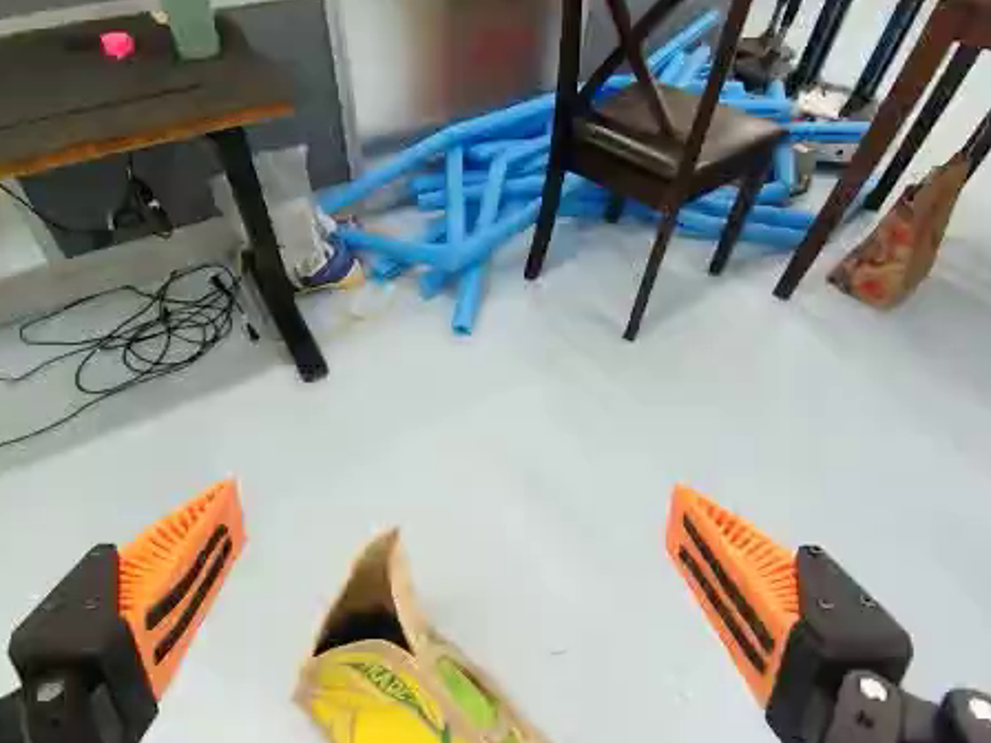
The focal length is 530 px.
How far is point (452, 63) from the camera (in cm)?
162.7
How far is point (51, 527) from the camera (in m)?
1.040
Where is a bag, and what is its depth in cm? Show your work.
Position in the image: (890, 264)
Edges: (857, 297), (968, 177)
Apparent span = √((968 − 857)² + (297 − 177)²) = 163 px
True span ≈ 42.9 cm
Distance = focal length × true span / apparent span = 530 × 42.9 / 163 = 139.5 cm
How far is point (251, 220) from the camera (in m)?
1.147
